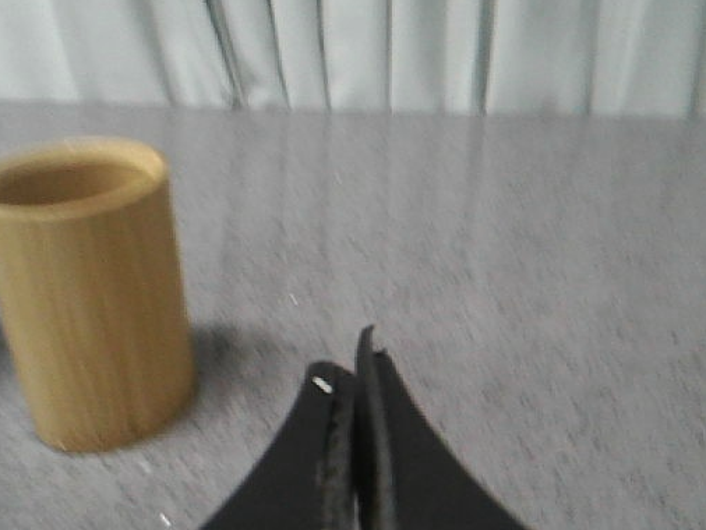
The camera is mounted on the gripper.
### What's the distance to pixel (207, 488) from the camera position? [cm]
30.9 centimeters

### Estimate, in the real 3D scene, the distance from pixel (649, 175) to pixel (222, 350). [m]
0.410 meters

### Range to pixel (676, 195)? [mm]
562 millimeters

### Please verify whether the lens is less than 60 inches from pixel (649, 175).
Yes

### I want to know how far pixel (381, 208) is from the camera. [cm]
55.2 centimeters

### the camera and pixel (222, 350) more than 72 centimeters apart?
No

